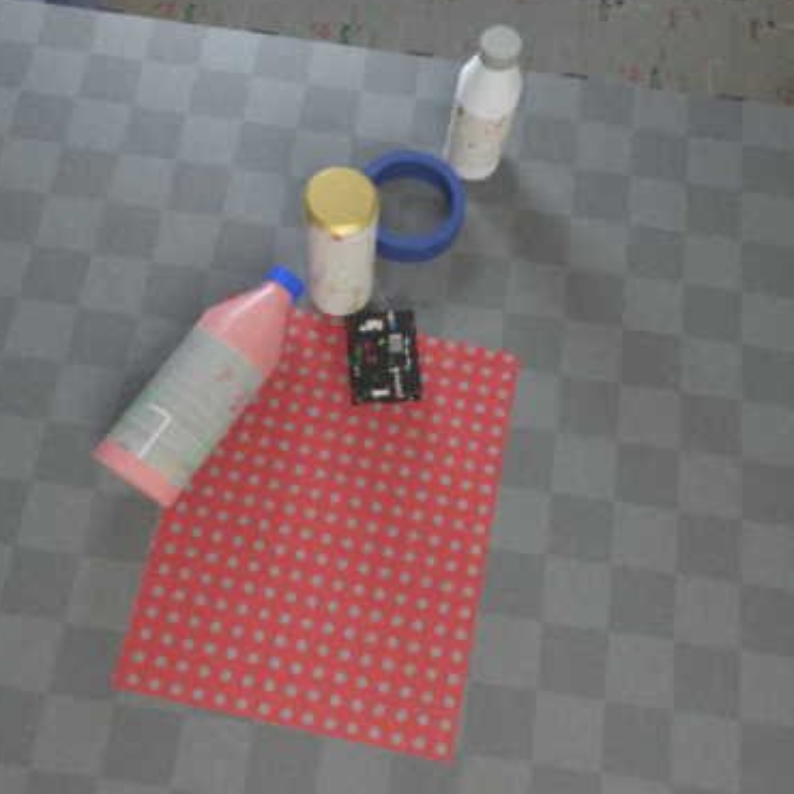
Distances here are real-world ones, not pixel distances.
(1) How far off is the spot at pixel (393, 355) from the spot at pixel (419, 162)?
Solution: 18.1 cm
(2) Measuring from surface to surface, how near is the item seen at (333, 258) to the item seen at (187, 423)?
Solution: 0.7 cm
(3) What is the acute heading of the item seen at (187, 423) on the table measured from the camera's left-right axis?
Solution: 57 deg
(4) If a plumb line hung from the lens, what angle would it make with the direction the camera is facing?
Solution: 20 deg
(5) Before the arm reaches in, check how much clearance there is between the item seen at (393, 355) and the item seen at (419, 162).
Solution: 5.3 cm
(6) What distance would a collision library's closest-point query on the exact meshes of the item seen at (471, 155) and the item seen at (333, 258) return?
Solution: 12.9 cm
